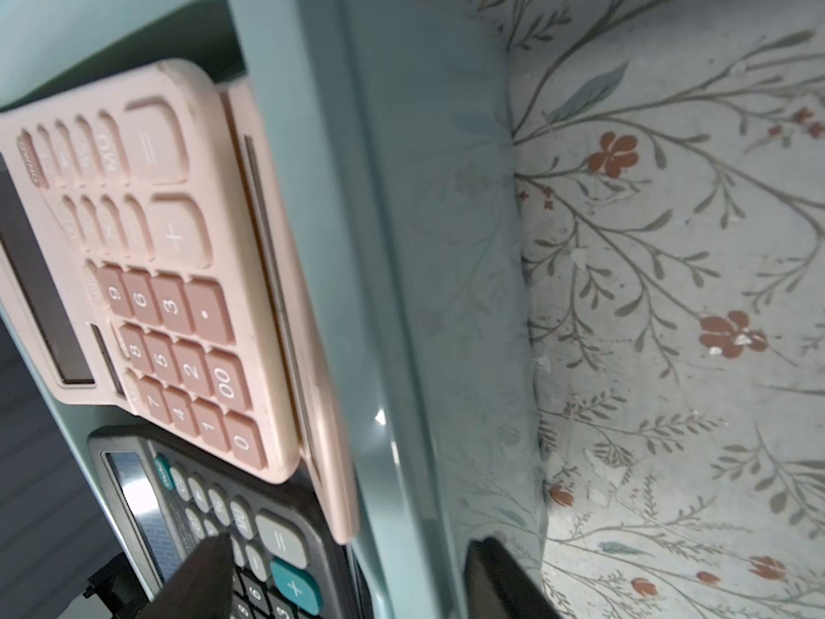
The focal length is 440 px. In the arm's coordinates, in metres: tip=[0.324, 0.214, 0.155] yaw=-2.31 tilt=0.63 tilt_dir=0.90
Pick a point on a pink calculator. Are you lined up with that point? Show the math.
Pink calculator: at (117, 187)
Spot straight below the gripper: (547, 295)
Error right in the image ~ -0.097 m
Error up in the image ~ 0.058 m
Image right, in the arm's axes = (cos(yaw), sin(yaw)) = (cos(-2.31), sin(-2.31)) = (-0.674, -0.739)
Image up, in the arm's axes = (-sin(yaw), cos(yaw)) = (0.739, -0.674)
Move = error right * image right + error up * image up = -0.097 * (-0.674, -0.739) + 0.058 * (0.739, -0.674) = (0.108, 0.033) m
New position = tip + move = (0.324, 0.214) + (0.108, 0.033) = (0.432, 0.247) m
Distance to move = sqrt(0.108**2 + 0.033**2) = 0.113 m
Lined up (within 0.02 m)? 0.113 >= 0.02, so no
